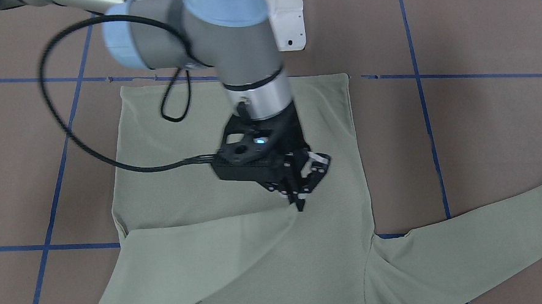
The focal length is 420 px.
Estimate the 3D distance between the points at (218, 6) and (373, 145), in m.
0.607
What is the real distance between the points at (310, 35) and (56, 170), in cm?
66.4
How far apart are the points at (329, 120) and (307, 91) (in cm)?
9.1
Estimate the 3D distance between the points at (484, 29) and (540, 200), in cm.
49.0
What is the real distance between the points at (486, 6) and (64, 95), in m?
1.093
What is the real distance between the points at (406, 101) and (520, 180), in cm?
30.3
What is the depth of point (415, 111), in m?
0.980
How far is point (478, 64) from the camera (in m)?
1.058
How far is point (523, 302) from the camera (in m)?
0.809
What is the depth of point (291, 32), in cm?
105.0
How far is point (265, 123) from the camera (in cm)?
48.0
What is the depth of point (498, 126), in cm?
97.3
